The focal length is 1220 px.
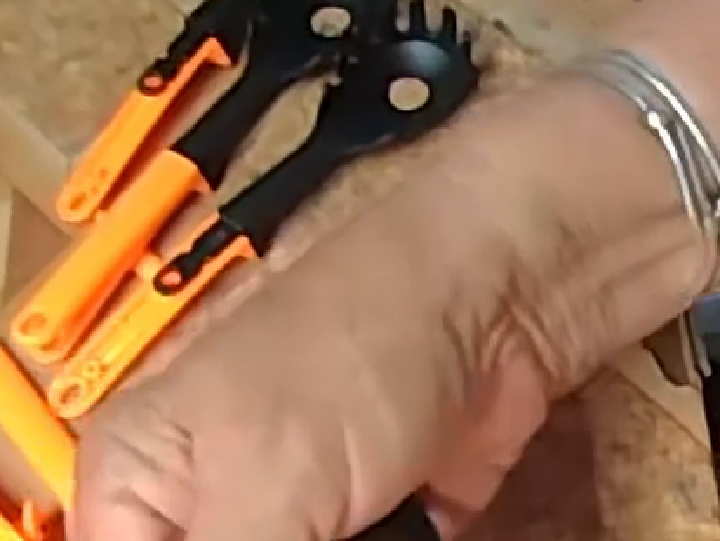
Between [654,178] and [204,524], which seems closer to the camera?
[204,524]

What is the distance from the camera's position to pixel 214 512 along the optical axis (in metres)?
0.21

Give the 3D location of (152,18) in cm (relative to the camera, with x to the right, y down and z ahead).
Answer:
(-7.1, -8.6, 43.8)

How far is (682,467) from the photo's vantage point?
0.34 metres

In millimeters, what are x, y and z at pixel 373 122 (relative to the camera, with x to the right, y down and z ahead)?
(5, -47, 400)

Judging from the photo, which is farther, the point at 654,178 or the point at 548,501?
the point at 548,501

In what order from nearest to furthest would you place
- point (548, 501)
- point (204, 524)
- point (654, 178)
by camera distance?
1. point (204, 524)
2. point (654, 178)
3. point (548, 501)

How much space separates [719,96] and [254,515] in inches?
5.60

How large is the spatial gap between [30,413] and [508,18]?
0.20 m

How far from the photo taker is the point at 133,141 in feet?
1.32

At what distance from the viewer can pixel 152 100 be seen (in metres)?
0.40

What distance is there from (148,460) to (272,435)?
0.03m

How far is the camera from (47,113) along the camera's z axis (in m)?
0.42

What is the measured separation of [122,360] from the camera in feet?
1.21

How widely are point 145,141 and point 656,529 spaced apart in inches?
8.02

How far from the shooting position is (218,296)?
0.38 meters

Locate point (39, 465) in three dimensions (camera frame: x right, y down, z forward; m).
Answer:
(-0.092, 0.056, 0.352)

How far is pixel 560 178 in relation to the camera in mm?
253

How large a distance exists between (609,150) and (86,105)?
22.0cm

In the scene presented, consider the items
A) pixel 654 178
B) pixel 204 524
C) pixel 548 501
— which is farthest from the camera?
pixel 548 501

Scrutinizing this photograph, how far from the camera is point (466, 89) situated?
407 mm

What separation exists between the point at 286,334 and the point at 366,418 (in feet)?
0.07
